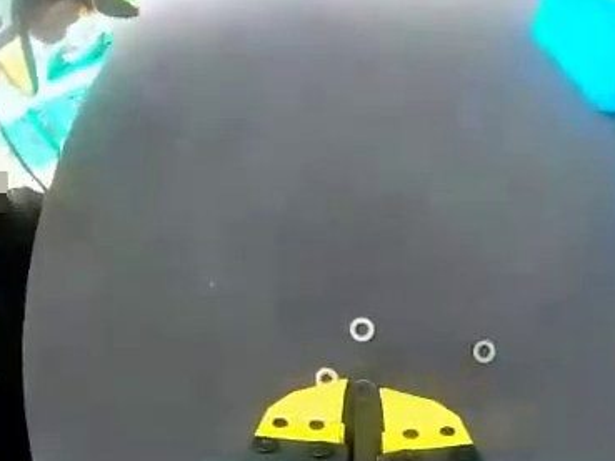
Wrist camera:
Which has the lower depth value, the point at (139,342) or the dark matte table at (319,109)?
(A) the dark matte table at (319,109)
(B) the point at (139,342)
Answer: B
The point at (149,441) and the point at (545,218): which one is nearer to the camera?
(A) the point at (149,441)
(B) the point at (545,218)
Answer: A
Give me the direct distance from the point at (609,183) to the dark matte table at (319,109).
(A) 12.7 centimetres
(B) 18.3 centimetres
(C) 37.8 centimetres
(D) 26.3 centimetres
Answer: B
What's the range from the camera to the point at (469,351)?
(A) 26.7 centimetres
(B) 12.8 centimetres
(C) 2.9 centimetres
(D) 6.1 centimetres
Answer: B
